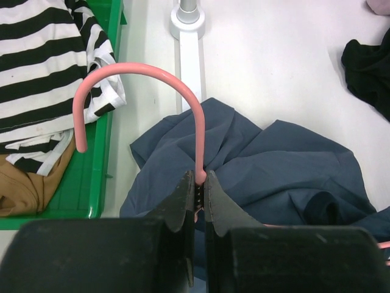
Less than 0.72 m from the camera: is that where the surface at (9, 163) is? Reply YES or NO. YES.
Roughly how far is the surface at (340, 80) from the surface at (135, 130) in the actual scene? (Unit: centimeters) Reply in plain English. Taking depth into account, the surface at (340, 80) and the surface at (135, 130) are 33.2 cm apart.
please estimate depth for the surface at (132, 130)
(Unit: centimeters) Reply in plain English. The estimated depth of the surface at (132, 130) from the camera is 34.3 cm.
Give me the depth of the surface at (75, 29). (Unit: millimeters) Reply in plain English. The distance between the lens and the surface at (75, 29) is 313 mm.
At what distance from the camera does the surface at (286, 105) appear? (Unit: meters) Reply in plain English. From where the picture was taken, the surface at (286, 105) is about 0.364 m away.
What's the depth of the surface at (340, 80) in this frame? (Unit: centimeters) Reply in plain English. Seen from the camera, the surface at (340, 80) lies at a depth of 38.0 cm.
